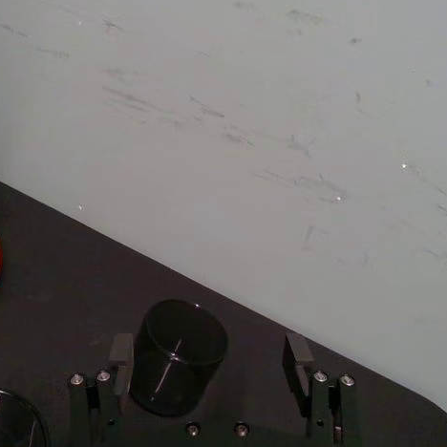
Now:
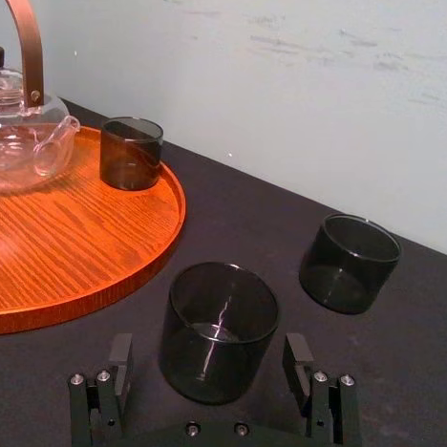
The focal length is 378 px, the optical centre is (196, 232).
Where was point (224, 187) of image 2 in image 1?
[64, 248]
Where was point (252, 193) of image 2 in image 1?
[95, 256]
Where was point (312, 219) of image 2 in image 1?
[157, 289]
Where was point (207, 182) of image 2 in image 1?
[44, 241]
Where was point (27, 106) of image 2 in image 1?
out of view
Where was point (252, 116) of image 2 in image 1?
[103, 169]
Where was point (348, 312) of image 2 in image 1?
[171, 415]
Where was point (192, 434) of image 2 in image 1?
on the gripper
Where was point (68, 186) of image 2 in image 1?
out of view
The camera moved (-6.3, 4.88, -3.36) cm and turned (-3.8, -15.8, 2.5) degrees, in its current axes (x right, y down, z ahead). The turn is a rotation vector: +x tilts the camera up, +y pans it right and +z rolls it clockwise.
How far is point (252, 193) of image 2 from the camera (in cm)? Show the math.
Same point in image 1: (95, 256)
Lens distortion: small
Without the rotation = (95, 256) rotated by (3.8, 15.8, -2.5) degrees = (202, 232)
Parallax in x = 202 − 252 = -50 px
Pixels from centre = 202 − 196 = 6 px
Depth = (focal length × move right − pixels from centre × move ahead) / parallax = (378 × (-6.3) − 6 × (-3.36)) / (-50) = (-2381.4 − (-20.16)) / (-50) = -2361.24 / (-50) = 47.2 cm
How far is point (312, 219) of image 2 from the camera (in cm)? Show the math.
Same point in image 1: (157, 289)
Lens distortion: small
Without the rotation = (157, 289) rotated by (3.8, 15.8, -2.5) degrees = (264, 263)
Parallax in x = 264 − 312 = -48 px
Pixels from centre = 264 − 196 = 68 px
Depth = (focal length × move right − pixels from centre × move ahead) / parallax = (378 × (-6.3) − 68 × (-3.36)) / (-48) = (-2381.4 − (-228.48)) / (-48) = -2152.92 / (-48) = 44.9 cm
